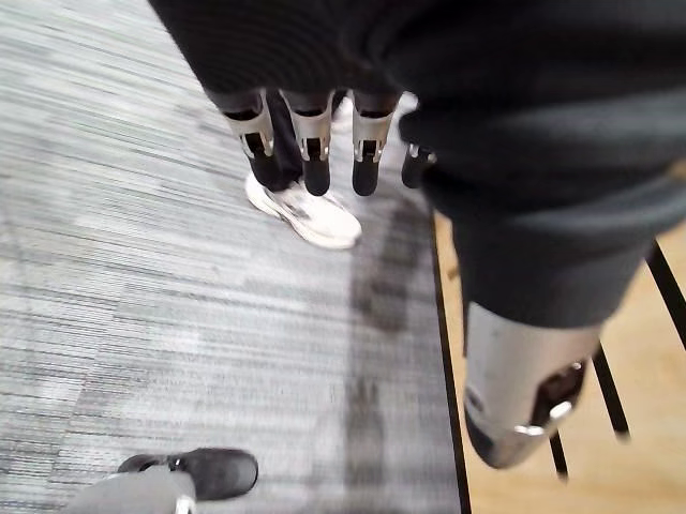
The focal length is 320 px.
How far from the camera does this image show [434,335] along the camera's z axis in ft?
2.265

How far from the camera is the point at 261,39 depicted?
6.7cm

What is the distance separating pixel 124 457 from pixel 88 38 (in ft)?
3.266

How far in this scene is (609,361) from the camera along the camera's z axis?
31.6cm

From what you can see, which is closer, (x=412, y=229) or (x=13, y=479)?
(x=13, y=479)

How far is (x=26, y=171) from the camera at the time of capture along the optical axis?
59.8 cm

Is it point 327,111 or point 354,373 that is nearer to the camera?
point 327,111

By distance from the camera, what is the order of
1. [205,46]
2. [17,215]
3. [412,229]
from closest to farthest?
[205,46] → [17,215] → [412,229]

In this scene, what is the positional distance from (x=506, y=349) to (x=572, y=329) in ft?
0.045

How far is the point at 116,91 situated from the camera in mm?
757

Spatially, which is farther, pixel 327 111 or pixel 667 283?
pixel 667 283

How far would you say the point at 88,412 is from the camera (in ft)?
1.508

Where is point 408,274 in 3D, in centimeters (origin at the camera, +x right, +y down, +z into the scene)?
(13.2, 1.8, 75.1)

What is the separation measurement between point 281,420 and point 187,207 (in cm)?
45.2

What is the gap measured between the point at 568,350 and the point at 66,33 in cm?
122.7

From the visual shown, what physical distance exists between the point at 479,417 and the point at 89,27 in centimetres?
124.4

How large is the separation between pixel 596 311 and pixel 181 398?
571 mm

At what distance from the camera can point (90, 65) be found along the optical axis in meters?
0.773

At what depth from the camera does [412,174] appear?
0.177 m

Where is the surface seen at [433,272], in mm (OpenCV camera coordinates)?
(196, 13, 777)

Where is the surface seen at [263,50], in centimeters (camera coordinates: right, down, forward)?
(-1.9, -4.6, 6.9)

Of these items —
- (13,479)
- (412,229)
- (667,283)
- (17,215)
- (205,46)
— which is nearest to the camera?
(205,46)

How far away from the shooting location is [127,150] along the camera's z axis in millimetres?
684
